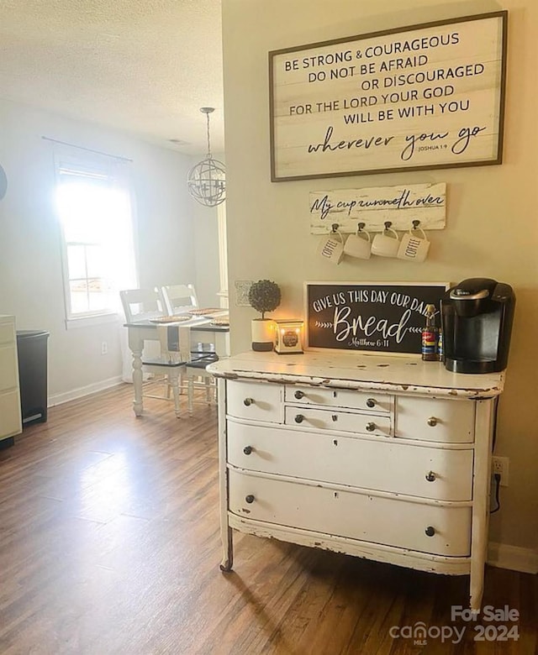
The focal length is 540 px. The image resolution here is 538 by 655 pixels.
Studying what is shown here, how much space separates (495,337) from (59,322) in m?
3.87

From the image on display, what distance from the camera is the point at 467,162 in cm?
202

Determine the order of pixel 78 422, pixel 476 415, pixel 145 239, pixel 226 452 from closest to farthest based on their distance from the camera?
pixel 476 415 → pixel 226 452 → pixel 78 422 → pixel 145 239

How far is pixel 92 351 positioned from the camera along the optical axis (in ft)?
16.7

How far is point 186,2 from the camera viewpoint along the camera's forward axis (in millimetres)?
2588

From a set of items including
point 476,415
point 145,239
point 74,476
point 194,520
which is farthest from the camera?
point 145,239

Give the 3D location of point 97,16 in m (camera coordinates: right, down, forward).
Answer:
(-0.87, -1.58, 2.72)

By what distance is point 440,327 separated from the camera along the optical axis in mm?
2070

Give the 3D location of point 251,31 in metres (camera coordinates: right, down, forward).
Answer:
(-0.07, -1.28, 2.32)

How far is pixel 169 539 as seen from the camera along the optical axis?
2400 millimetres

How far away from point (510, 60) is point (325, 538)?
1853 millimetres

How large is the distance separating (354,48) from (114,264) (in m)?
3.73

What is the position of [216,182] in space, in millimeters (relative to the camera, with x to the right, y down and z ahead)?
(-462, -1274, 4719)

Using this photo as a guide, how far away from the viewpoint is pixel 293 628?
182cm

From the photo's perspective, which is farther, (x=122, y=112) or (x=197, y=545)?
(x=122, y=112)

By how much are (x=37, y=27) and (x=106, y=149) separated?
2260 mm

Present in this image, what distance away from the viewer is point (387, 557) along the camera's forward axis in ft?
6.11

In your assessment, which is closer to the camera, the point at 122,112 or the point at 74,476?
the point at 74,476

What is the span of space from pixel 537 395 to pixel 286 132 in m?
1.48

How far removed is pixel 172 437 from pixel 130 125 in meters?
2.94

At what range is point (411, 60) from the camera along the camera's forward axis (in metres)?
2.05

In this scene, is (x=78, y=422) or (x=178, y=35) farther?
(x=78, y=422)

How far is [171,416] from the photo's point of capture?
14.0ft
